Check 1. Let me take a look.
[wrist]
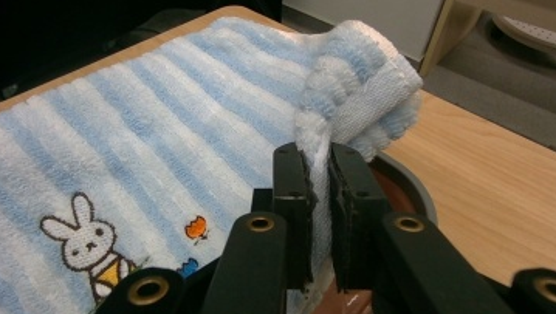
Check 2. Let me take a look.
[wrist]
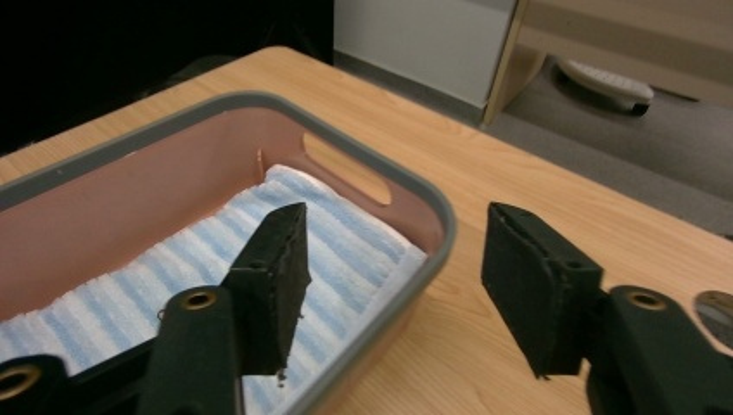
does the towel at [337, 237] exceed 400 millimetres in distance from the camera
no
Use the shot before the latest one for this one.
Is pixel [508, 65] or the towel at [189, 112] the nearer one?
towel at [189, 112]
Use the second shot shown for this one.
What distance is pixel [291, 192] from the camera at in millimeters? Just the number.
269
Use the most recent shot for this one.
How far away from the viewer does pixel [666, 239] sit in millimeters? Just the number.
304
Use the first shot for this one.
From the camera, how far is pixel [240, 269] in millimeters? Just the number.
56
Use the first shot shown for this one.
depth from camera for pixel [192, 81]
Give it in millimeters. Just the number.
158
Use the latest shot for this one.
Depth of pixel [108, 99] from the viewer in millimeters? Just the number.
1027
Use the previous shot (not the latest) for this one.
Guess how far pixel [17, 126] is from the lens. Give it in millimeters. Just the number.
122
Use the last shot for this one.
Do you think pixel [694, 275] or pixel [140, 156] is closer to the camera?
pixel [140, 156]
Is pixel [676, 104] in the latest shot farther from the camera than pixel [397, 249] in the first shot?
yes
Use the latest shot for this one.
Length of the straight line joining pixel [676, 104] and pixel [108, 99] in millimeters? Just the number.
2128
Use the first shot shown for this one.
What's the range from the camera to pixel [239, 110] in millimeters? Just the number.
141
